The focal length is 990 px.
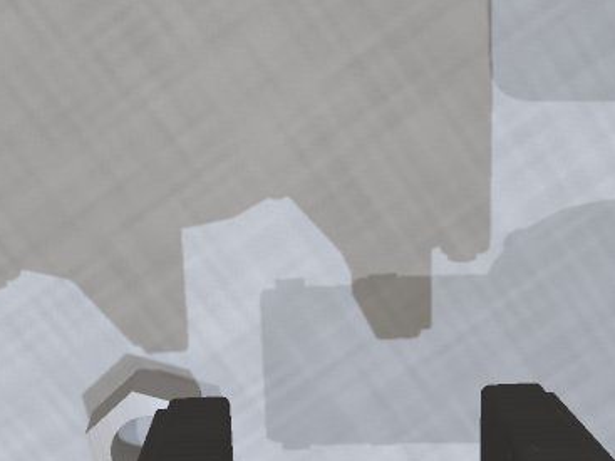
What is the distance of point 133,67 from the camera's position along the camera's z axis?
0.524 feet

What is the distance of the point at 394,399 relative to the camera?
0.576ft

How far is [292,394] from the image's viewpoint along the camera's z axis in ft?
0.57

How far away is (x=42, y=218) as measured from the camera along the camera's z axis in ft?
0.54

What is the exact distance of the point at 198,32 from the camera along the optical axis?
15.9 centimetres

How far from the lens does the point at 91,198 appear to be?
0.16 meters

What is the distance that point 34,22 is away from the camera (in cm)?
15.7

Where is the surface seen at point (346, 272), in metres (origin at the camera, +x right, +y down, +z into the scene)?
(0.007, 0.007, 0.170)

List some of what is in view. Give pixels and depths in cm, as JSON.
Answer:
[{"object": "nut", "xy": [119, 409], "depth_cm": 16.2}]

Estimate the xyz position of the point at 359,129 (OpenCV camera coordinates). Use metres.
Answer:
(0.008, -0.017, 0.165)

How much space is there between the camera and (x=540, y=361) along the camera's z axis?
0.18m
